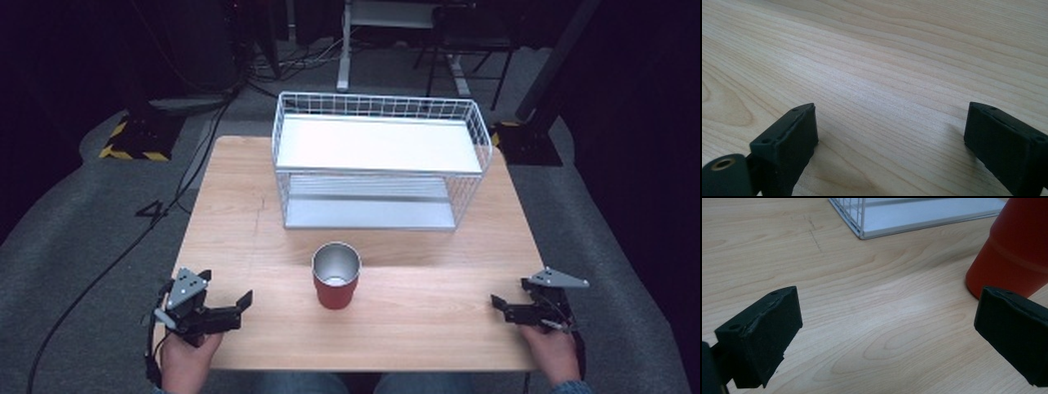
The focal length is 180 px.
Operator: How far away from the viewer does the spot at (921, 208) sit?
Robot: 34.6 cm
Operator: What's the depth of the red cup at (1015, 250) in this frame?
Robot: 16.8 cm
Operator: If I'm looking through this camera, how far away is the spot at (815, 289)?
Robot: 20.7 cm
